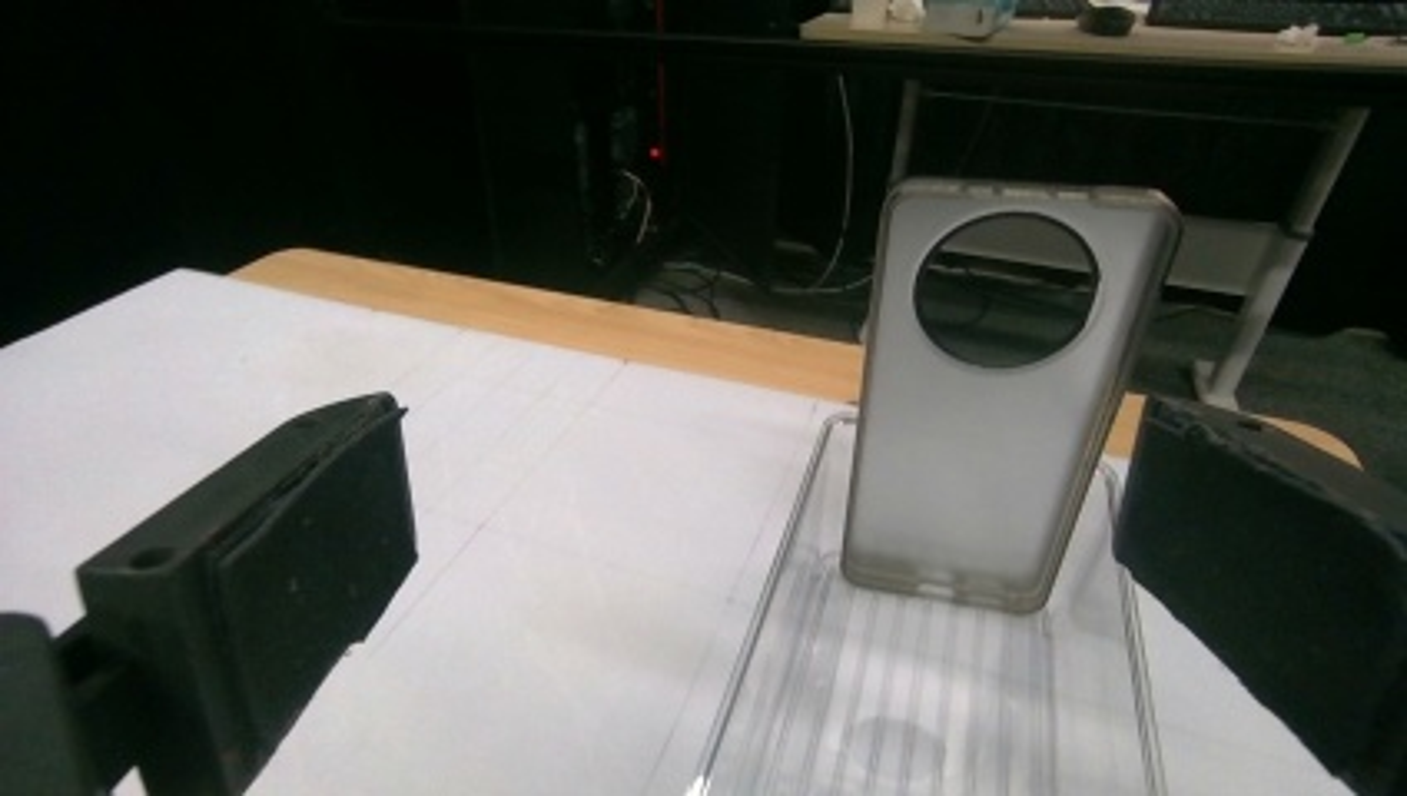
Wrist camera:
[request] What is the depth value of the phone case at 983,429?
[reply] 9.7 inches
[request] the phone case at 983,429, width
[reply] 3.1 inches
